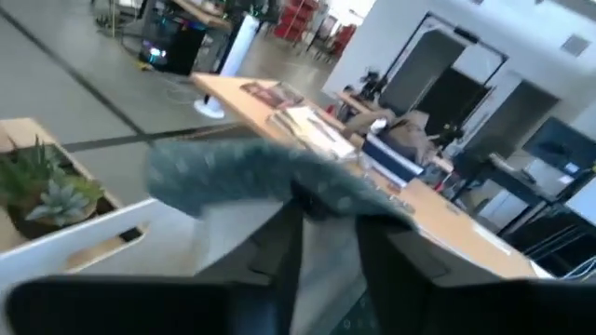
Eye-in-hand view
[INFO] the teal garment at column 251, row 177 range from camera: 124 millimeters
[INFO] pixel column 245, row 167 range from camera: 124 millimeters
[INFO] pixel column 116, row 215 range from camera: 257 millimeters
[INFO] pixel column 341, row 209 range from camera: 103 millimeters
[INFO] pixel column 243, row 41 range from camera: 2299 millimeters
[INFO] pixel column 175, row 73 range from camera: 2827 millimeters
